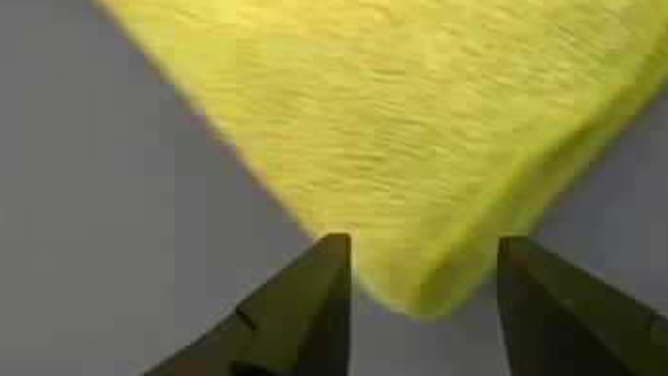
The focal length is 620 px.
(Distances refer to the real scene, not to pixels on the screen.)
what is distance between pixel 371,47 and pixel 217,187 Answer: 0.062 m
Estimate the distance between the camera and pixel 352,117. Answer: 0.144 m
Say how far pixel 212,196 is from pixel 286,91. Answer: 0.041 m
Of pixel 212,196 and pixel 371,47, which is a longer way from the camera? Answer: pixel 212,196
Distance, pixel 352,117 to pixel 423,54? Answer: 0.022 m
